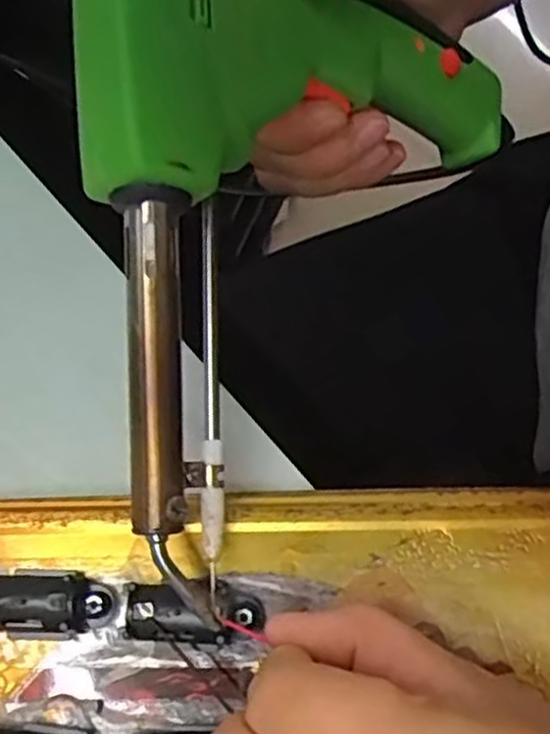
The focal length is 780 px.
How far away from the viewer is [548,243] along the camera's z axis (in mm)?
397

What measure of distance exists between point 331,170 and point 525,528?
4.86 inches

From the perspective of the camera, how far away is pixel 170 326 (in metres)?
0.189

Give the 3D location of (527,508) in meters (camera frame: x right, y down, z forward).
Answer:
(0.071, 0.040, 0.214)

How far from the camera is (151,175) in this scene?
185mm

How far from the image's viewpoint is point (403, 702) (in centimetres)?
13.4

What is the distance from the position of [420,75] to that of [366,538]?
149 millimetres

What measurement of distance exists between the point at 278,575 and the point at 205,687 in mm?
35

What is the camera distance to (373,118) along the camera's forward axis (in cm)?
24.1

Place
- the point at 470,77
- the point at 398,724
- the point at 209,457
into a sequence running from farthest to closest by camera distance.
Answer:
the point at 470,77, the point at 209,457, the point at 398,724

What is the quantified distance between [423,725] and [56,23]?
0.687 meters

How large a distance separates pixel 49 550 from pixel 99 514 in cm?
1.7

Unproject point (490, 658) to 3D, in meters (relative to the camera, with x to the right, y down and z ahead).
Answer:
(0.057, 0.078, 0.200)

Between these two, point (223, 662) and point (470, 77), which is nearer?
point (223, 662)

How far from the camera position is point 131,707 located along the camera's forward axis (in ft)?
0.644

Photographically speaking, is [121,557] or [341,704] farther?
[121,557]

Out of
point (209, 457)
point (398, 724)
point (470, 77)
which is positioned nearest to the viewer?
point (398, 724)

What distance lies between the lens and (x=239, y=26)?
0.204 meters

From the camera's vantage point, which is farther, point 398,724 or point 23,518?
point 23,518

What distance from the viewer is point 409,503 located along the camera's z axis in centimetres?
21.5

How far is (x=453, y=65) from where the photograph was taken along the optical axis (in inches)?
10.24

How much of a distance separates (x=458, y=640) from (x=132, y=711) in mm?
88

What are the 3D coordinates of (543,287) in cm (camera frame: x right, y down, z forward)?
(13.3, -3.9, 39.0)
